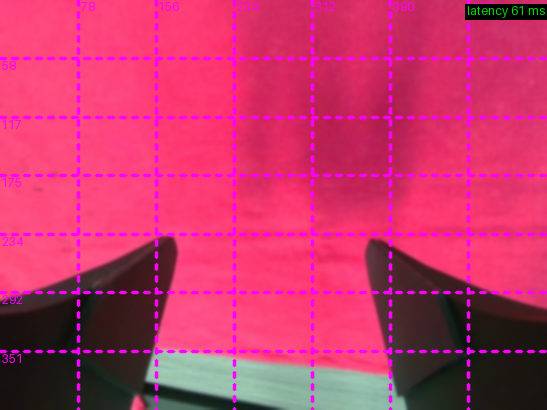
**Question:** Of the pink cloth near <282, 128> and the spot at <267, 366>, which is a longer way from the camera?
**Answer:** The spot at <267, 366>.

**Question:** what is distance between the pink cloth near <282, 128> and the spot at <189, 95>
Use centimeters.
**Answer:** 6.0 centimeters.

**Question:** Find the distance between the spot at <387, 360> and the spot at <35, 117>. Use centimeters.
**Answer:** 30.6 centimeters.

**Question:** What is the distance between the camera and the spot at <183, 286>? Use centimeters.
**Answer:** 26.2 centimeters.

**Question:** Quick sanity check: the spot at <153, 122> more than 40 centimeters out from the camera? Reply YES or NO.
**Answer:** NO.

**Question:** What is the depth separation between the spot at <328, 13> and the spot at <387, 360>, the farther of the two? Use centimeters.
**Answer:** 7.1 centimeters.

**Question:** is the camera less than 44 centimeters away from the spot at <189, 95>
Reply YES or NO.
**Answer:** YES.

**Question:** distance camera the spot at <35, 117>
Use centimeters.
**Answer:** 24.1 centimeters.

